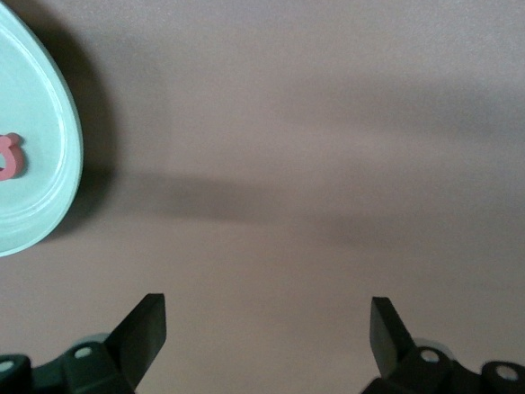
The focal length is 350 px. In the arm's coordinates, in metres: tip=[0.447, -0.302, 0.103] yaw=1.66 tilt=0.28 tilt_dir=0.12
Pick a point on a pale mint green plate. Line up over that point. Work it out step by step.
Pale mint green plate: at (37, 103)
Spot straight below the gripper: (275, 210)
Gap right in the picture ≈ -0.157 m
Gap up in the picture ≈ 0.085 m
Picture right, in the arm's axes = (cos(yaw), sin(yaw)) = (cos(1.66), sin(1.66)) = (-0.089, 0.996)
Picture up, in the arm's axes = (-sin(yaw), cos(yaw)) = (-0.996, -0.089)
Move = gap right * picture right + gap up * picture up = -0.157 * (-0.089, 0.996) + 0.085 * (-0.996, -0.089) = (-0.071, -0.164) m
New position = tip + move = (0.447, -0.302) + (-0.071, -0.164) = (0.376, -0.466) m
Distance to move = sqrt((-0.071)^2 + (-0.164)^2) = 0.179 m
Lined up to begin with (within 0.02 m)? 0.179 >= 0.02, so no
